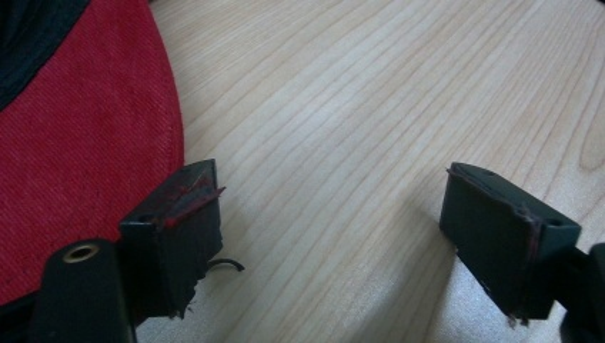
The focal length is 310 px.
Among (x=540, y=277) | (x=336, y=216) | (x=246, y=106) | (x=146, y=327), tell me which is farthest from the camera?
(x=246, y=106)

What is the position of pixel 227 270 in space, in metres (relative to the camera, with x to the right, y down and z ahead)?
(-0.024, 0.032, 0.099)

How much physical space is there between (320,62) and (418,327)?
111mm

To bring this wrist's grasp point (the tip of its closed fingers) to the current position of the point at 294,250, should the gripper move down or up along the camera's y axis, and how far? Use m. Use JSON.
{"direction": "down", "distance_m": 0.018}

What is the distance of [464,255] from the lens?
8.9 centimetres

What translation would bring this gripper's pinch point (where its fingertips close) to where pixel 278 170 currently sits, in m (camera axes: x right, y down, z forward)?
(-0.018, -0.008, 0.002)

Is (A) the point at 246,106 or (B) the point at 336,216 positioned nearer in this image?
(B) the point at 336,216

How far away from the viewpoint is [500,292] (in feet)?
0.236

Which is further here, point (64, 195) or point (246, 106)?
point (246, 106)

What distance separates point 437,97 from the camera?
132 mm

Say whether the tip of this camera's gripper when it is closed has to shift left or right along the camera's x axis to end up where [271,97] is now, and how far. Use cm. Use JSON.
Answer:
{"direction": "left", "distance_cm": 2.3}

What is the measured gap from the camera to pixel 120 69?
110 mm

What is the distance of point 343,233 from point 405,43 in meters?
0.099

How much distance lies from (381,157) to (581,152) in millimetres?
80

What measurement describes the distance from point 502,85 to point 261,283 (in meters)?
0.131

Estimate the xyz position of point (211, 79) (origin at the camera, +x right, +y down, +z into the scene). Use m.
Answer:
(-0.040, -0.040, 0.135)

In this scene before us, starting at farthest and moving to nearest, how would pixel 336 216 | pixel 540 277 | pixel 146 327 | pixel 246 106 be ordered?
pixel 246 106 > pixel 336 216 > pixel 146 327 > pixel 540 277

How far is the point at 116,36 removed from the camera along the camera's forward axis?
0.118 metres

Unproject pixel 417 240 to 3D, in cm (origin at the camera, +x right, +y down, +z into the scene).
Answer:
(3.9, 2.3, 10.4)

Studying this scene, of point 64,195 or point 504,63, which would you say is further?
point 504,63

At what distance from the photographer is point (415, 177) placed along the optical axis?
115 millimetres

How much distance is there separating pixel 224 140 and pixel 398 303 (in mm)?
84

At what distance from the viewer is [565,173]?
11.7 cm

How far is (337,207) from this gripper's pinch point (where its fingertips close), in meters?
0.007

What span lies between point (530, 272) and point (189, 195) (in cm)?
7.7

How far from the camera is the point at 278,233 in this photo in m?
0.104

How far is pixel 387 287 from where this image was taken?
0.097 m
